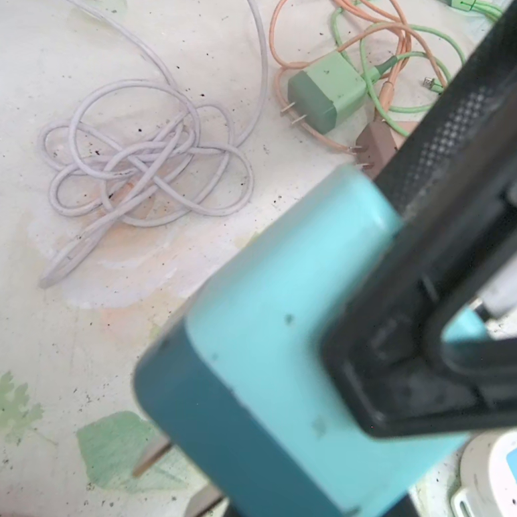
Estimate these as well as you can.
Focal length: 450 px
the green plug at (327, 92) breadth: 5.1 centimeters
